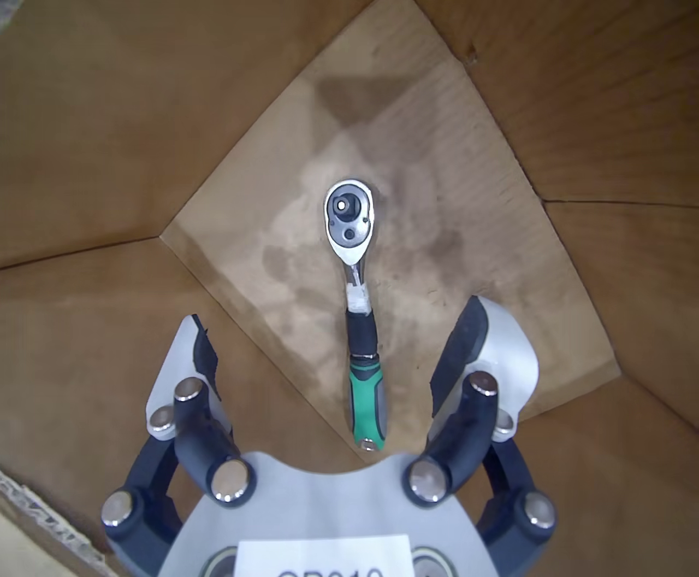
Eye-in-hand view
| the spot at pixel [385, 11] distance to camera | 12.9 cm. |
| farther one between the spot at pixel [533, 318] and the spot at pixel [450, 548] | The spot at pixel [533, 318]. |
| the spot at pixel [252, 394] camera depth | 19.0 cm. |
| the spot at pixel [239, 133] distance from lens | 15.6 cm. |
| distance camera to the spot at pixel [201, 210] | 18.2 cm. |
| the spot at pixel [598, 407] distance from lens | 17.7 cm. |
